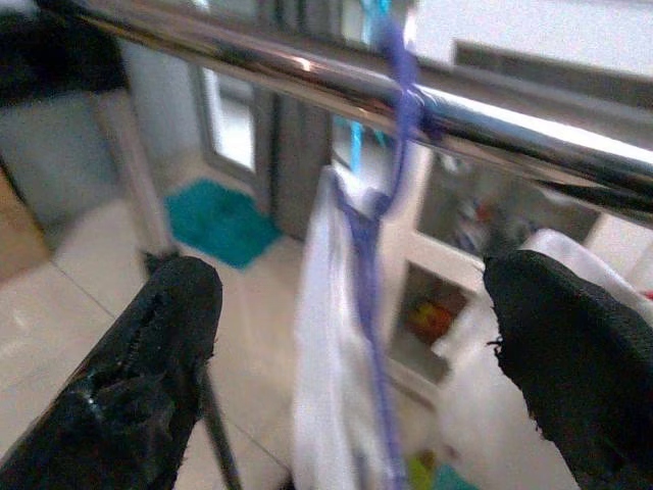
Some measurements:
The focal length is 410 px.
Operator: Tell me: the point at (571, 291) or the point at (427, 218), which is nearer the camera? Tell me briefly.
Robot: The nearer one is the point at (571, 291).
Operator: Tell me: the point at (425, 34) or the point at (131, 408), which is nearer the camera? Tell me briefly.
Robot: The nearer one is the point at (131, 408).
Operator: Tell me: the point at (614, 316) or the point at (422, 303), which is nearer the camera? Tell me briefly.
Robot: The nearer one is the point at (614, 316).
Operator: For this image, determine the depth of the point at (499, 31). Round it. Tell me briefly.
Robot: 47 cm, roughly.
